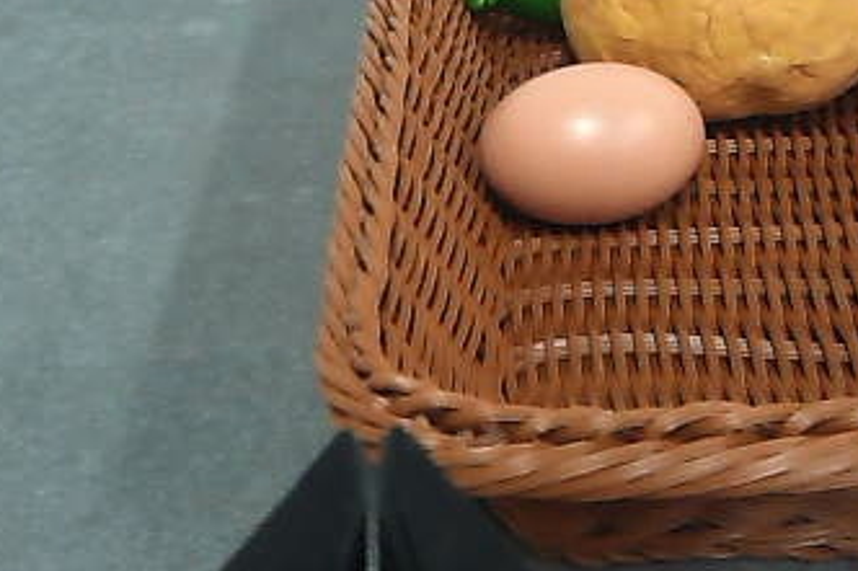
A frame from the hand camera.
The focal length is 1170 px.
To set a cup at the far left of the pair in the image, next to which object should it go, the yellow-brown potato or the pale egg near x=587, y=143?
the pale egg
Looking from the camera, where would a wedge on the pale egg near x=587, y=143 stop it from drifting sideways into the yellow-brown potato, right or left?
right
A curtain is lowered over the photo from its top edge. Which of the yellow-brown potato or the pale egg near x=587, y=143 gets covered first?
the yellow-brown potato
